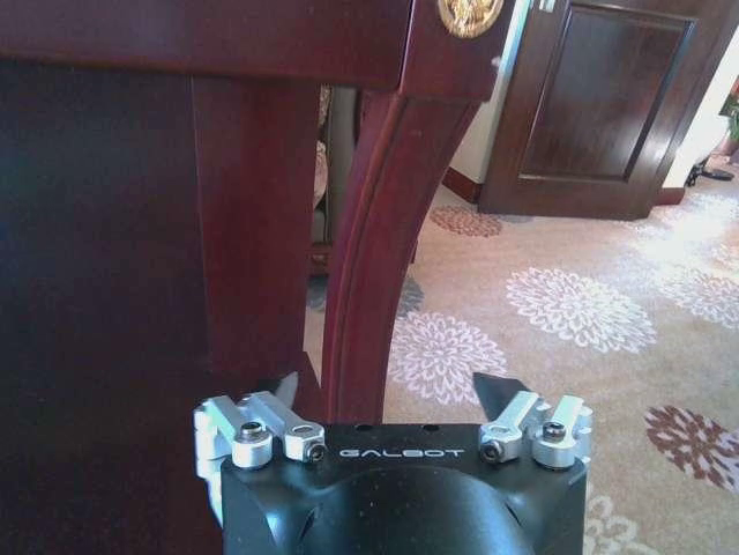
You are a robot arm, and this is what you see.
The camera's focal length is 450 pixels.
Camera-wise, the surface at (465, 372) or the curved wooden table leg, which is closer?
the curved wooden table leg
